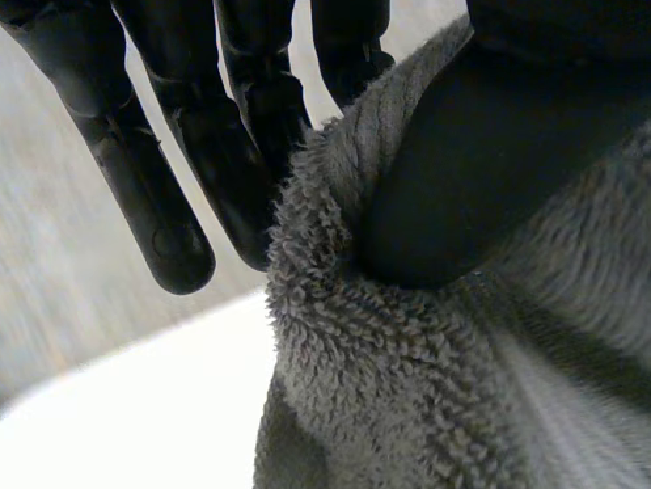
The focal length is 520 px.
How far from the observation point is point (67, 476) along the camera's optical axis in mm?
413

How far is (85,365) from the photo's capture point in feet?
2.03

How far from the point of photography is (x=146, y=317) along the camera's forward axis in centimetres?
63.0

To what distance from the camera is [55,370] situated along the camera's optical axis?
2.003 ft

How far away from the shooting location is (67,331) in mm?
606

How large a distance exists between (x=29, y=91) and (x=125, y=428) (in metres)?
0.36

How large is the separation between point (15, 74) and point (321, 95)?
0.33 m

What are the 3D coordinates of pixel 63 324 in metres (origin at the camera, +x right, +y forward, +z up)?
(-0.310, 0.603, -0.095)

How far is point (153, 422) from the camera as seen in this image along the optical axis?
1.463ft

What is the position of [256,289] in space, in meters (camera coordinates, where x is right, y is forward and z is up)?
(-0.089, 0.659, -0.058)

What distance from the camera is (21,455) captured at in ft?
1.55

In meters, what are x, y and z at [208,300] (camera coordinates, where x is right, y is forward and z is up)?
(-0.147, 0.648, -0.072)

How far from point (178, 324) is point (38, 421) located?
18.5cm

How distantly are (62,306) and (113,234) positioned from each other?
10.5 cm

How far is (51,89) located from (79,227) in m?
0.15

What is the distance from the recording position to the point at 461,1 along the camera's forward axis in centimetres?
66.0

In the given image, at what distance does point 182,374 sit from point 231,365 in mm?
57

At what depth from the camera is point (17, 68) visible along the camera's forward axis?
0.54 m
